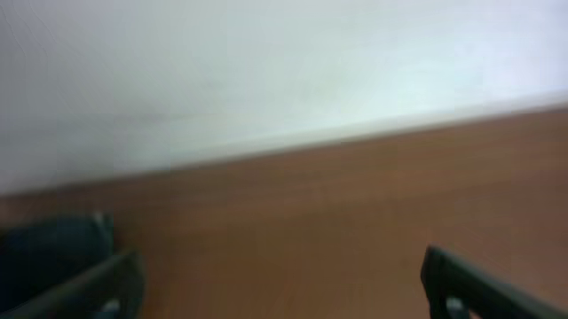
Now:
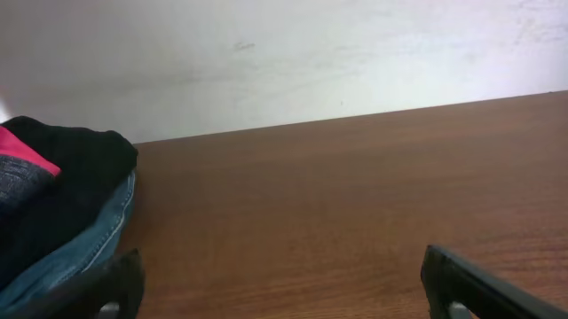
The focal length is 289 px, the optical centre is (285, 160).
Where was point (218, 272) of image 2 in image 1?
out of view
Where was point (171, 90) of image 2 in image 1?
[134, 129]
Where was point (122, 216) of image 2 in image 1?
out of view
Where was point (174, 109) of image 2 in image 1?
[141, 144]
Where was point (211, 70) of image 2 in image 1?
[177, 107]
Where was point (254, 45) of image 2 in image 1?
[225, 80]
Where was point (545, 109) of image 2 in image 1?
[543, 137]
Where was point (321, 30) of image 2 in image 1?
[307, 60]
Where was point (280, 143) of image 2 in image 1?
[265, 187]
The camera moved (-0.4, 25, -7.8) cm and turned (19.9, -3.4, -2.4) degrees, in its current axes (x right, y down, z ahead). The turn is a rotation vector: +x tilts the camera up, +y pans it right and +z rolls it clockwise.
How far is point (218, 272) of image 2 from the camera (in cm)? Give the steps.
Same point in image 1: out of view, so can't triangulate
Estimated depth: about 30.4 cm
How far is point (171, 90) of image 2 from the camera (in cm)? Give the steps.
Same point in image 1: (134, 129)
Lens distortion: small
Corrected for the turn = (134, 129) rotated by (-19.9, 3.4, 2.4) degrees = (152, 224)
Parallax in y = 224 - 90 = 134 px
Pixels from centre = 224 - 160 = 64 px
Depth = (focal length * move down - pixels from centre * move ahead) / parallax = (289 * 25 - 64 * (-7.8)) / 134 = (7225 - (-499.2)) / 134 = 7724.2 / 134 = 57.6 cm
